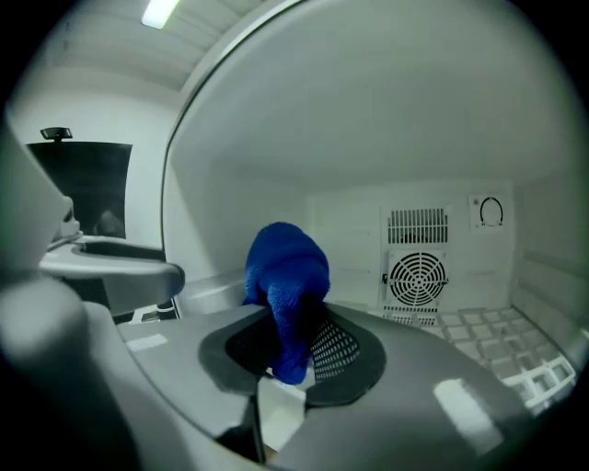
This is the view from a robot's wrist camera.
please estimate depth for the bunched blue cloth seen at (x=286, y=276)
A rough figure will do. 8 centimeters
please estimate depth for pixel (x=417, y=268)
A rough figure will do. 15 centimeters
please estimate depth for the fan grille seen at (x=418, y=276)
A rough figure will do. 15 centimeters
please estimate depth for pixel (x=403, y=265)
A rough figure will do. 16 centimeters
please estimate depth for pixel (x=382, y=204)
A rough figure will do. 18 centimeters
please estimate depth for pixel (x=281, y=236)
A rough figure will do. 9 centimeters
